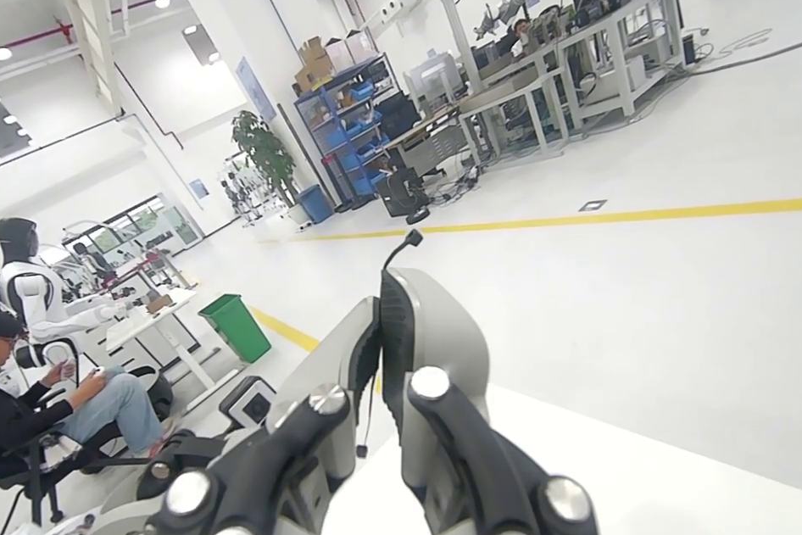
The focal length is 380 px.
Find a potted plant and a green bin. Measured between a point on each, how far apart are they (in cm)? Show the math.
Potted plant: at (253, 136), depth ≈ 535.7 cm
Green bin: at (226, 314), depth ≈ 248.2 cm
Offset across the image ≈ 248.6 cm
Depth offset = 535.7 − 248.2 = 287.5 cm
Straight-line distance = √(offset across the image² + depth offset²) = √(248.6² + 287.5²) = 380.1 cm
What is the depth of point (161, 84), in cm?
651.4
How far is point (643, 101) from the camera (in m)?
3.291
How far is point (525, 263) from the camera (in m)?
2.054
